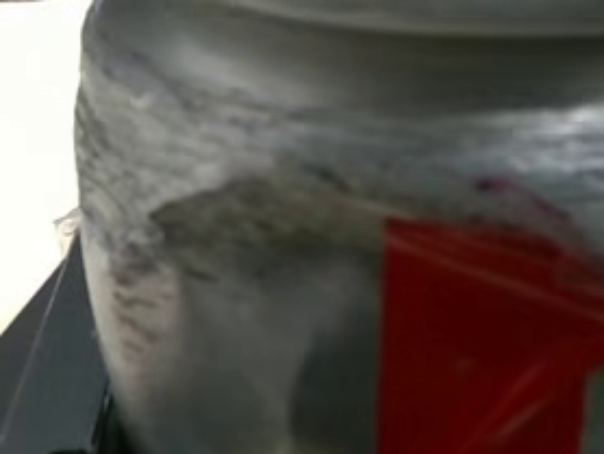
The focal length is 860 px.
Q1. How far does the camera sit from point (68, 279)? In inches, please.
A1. The camera sees point (68, 279) at a depth of 3.0 inches.

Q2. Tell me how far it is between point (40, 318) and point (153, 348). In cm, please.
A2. The direct distance between point (40, 318) and point (153, 348) works out to 1.8 centimeters.

